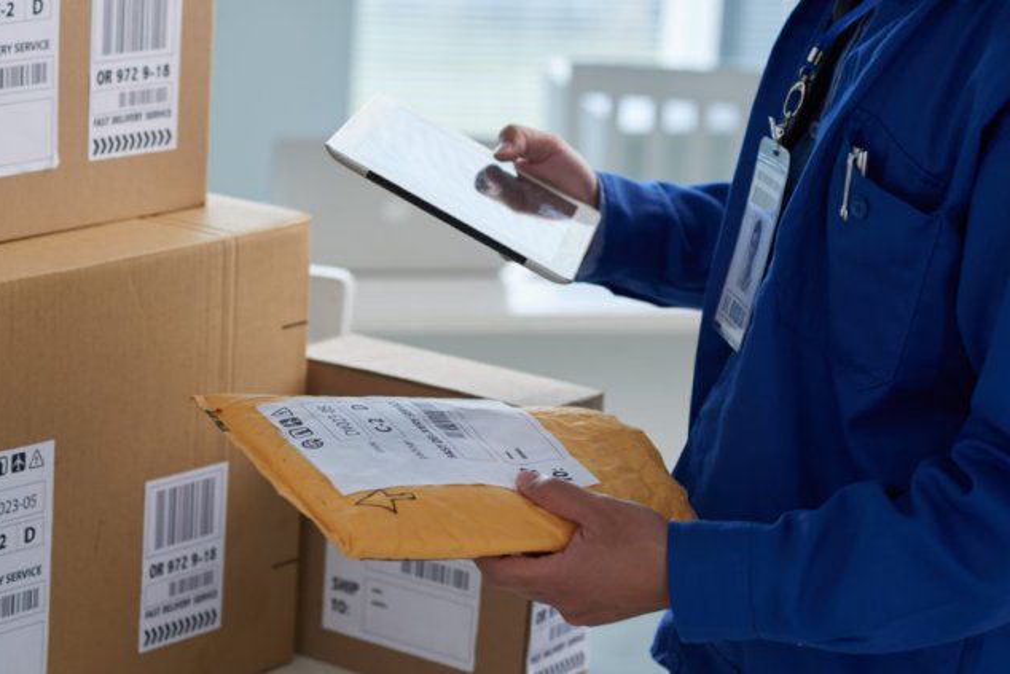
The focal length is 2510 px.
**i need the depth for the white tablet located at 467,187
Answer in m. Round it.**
1.7 meters

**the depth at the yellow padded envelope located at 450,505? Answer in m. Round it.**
1.5 meters

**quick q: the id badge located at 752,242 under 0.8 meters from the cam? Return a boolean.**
False

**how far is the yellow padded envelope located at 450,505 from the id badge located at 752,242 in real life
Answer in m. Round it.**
0.3 meters

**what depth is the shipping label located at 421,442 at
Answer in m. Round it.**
1.5 meters

